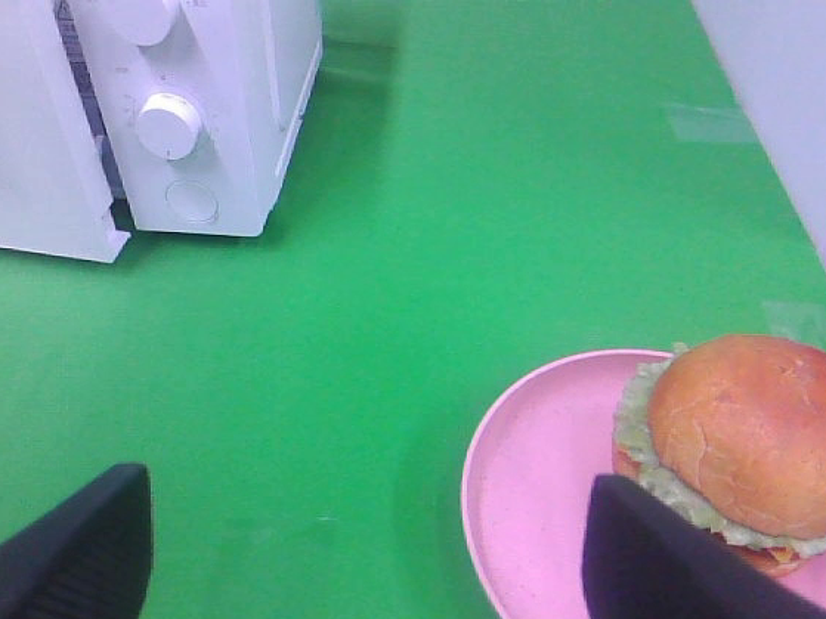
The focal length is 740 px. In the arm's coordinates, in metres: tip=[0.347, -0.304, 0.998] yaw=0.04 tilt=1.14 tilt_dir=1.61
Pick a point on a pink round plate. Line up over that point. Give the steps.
Pink round plate: pixel (541, 443)
Spot straight below the gripper: below the image
Error right in the image ≈ 0.101 m
Error up in the image ≈ 0.180 m
Image right, in the arm's axes = (cos(yaw), sin(yaw)) = (cos(0.04), sin(0.04)) = (0.999, 0.040)
Image up, in the arm's axes = (-sin(yaw), cos(yaw)) = (-0.040, 0.999)
Move = error right × image right + error up × image up = 0.101 × (0.999, 0.040) + 0.180 × (-0.040, 0.999) = (0.094, 0.184) m
Target = tip + move = (0.347, -0.304) + (0.094, 0.184) = (0.441, -0.120) m
Distance to move = √(0.094² + 0.184²) = 0.207 m
Lined up before moving (within 0.02 m)? 0.207 ≥ 0.02, so no
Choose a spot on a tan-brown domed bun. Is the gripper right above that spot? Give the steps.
Tan-brown domed bun: pixel (748, 409)
Spot straight below the gripper: below the image
Error right in the image ≈ 0.169 m
Error up in the image ≈ 0.138 m
Image right, in the arm's axes = (cos(yaw), sin(yaw)) = (cos(0.04), sin(0.04)) = (0.999, 0.040)
Image up, in the arm's axes = (-sin(yaw), cos(yaw)) = (-0.040, 0.999)
Move = error right × image right + error up × image up = 0.169 × (0.999, 0.040) + 0.138 × (-0.040, 0.999) = (0.163, 0.145) m
Target = tip + move = (0.347, -0.304) + (0.163, 0.145) = (0.510, -0.159) m
Distance to move = √(0.163² + 0.145²) = 0.218 m
Lined up (within 0.02 m)? 0.218 ≥ 0.02, so no
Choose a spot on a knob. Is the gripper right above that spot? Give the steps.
Knob: pixel (144, 22)
Spot straight below the gripper: below the image
Error right in the image ≈ -0.118 m
Error up in the image ≈ 0.333 m
Image right, in the arm's axes = (cos(yaw), sin(yaw)) = (cos(0.04), sin(0.04)) = (0.999, 0.040)
Image up, in the arm's axes = (-sin(yaw), cos(yaw)) = (-0.040, 0.999)
Move = error right × image right + error up × image up = -0.118 × (0.999, 0.040) + 0.333 × (-0.040, 0.999) = (-0.131, 0.328) m
Target = tip + move = (0.347, -0.304) + (-0.131, 0.328) = (0.216, 0.024) m
Distance to move = √((-0.131)² + 0.328²) = 0.353 m
Lined up (within 0.02 m)? 0.353 ≥ 0.02, so no
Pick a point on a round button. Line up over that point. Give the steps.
Round button: pixel (170, 126)
Spot straight below the gripper: below the image
Error right in the image ≈ -0.116 m
Error up in the image ≈ 0.336 m
Image right, in the arm's axes = (cos(yaw), sin(yaw)) = (cos(0.04), sin(0.04)) = (0.999, 0.040)
Image up, in the arm's axes = (-sin(yaw), cos(yaw)) = (-0.040, 0.999)
Move = error right × image right + error up × image up = -0.116 × (0.999, 0.040) + 0.336 × (-0.040, 0.999) = (-0.129, 0.331) m
Target = tip + move = (0.347, -0.304) + (-0.129, 0.331) = (0.218, 0.027) m
Distance to move = √((-0.129)² + 0.331²) = 0.355 m
Lined up before moving (within 0.02 m)? 0.355 ≥ 0.02, so no
